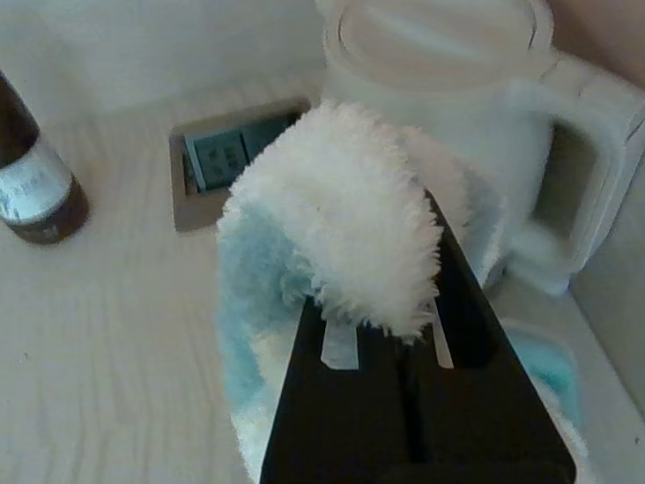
### Depth reading at the surface at (633, 66)?
0.275 m.

### The surface at (55, 362) closer than 0.7 m to the lens? (yes/no)
Yes.

### Please give distance of the surface at (155, 157) from the surface at (370, 3).
0.302 m.

### Which of these is closer to the viewer: the surface at (370, 3) or the surface at (155, 157)?
The surface at (370, 3).

### distance camera the surface at (404, 71)
0.266 m.

### Give me the range from the camera to the surface at (113, 94).
0.567 m.

### How far does the surface at (76, 465) lie from the point of view of this shot?
0.376 m.

### Any idea how far the surface at (55, 362) is from the surface at (113, 94)?
0.276 m.

